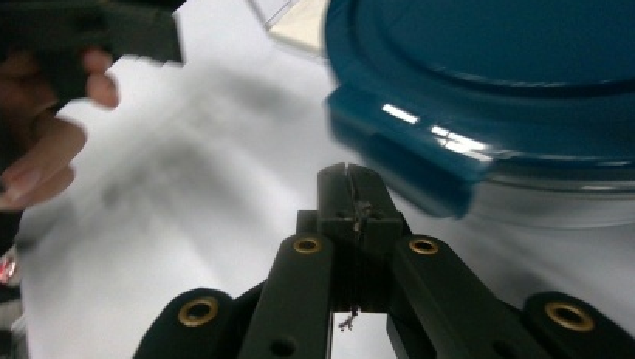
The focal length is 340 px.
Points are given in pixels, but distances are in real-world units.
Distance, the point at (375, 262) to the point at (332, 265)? 17mm
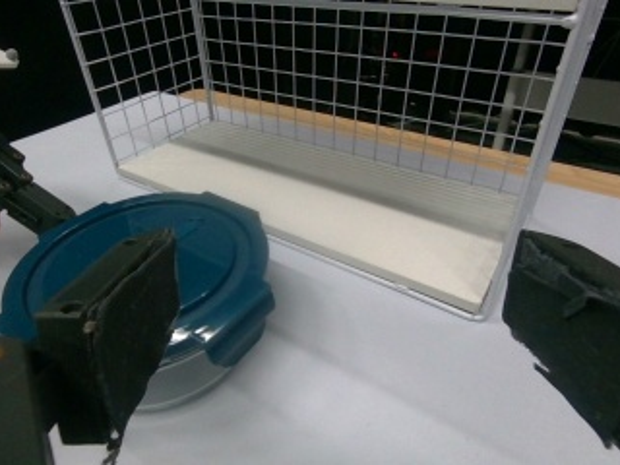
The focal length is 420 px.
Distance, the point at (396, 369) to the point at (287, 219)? 162mm
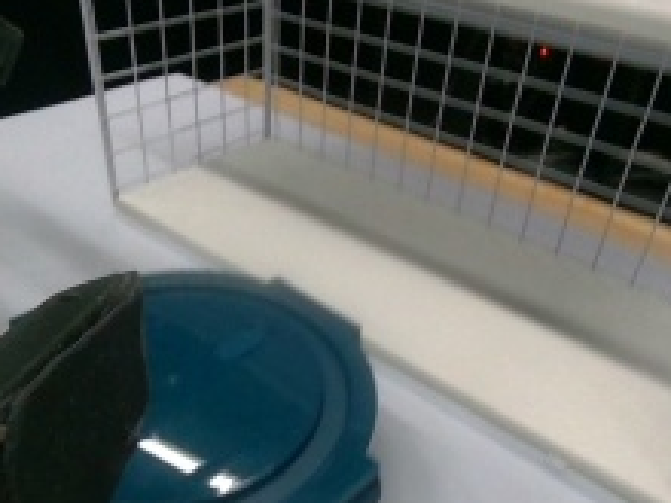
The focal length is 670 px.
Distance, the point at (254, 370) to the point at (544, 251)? 264mm
